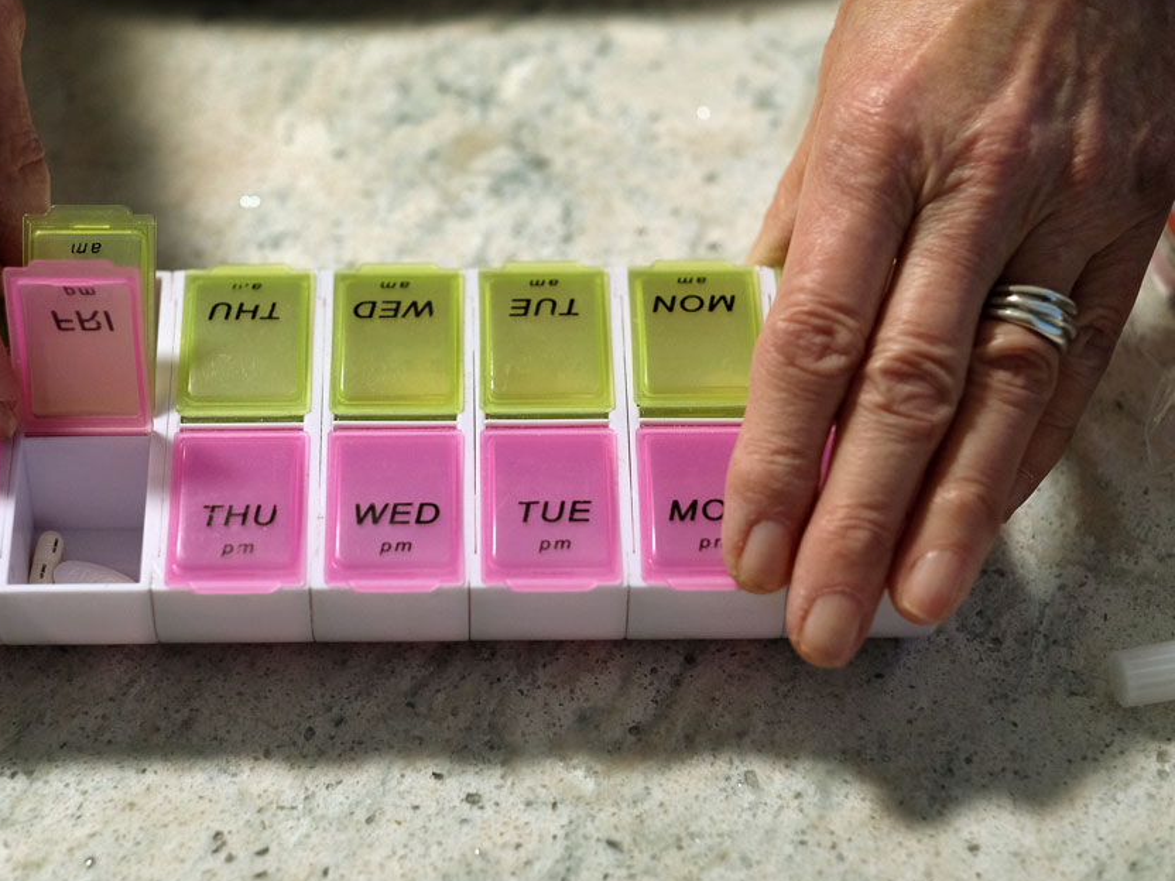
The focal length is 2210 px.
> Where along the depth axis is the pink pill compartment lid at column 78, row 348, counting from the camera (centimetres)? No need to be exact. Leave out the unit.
43
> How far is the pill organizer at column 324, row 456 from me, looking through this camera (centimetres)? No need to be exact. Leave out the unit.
43
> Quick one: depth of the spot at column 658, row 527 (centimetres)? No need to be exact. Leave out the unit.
42
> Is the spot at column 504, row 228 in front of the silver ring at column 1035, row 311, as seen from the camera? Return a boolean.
False
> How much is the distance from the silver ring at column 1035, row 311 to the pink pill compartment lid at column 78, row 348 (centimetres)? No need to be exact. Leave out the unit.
18
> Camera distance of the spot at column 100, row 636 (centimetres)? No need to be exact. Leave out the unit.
43
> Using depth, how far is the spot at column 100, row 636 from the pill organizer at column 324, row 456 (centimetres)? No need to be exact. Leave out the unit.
6
